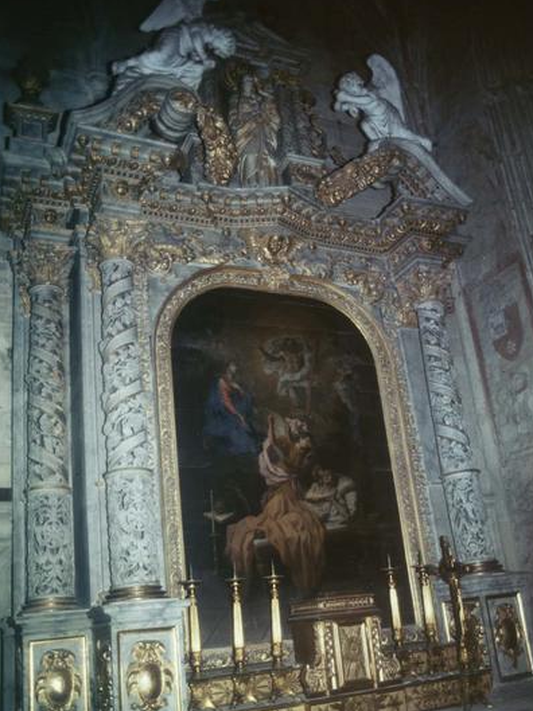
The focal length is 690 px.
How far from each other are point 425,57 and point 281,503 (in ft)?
21.7

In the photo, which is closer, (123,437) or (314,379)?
(123,437)

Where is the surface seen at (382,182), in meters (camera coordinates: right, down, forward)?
(1.37, -2.04, 8.11)

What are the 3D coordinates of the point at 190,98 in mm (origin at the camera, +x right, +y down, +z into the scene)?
(-723, -2443, 6578)

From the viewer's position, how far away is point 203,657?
214 inches

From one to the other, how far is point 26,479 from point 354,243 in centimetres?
444

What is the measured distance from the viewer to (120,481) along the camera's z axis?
547cm

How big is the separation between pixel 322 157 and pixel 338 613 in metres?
5.09

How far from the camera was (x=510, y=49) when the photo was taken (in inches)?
327

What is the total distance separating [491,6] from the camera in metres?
8.60

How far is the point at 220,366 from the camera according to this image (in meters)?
6.66

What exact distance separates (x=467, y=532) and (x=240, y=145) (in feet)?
15.5

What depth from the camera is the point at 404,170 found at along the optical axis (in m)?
7.81

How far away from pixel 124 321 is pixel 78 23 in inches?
156

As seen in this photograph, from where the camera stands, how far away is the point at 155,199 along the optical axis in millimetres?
6945

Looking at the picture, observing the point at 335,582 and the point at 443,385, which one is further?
the point at 443,385

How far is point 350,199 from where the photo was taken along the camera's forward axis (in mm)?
8323

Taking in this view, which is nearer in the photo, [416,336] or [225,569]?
[225,569]

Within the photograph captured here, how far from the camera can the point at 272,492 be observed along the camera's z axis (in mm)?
6287

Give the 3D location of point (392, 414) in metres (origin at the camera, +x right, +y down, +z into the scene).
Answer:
(1.34, 0.63, 7.29)

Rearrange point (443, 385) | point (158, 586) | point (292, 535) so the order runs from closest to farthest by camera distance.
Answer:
point (158, 586) < point (292, 535) < point (443, 385)

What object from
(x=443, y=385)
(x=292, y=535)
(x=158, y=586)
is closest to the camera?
(x=158, y=586)

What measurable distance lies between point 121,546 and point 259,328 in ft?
8.86
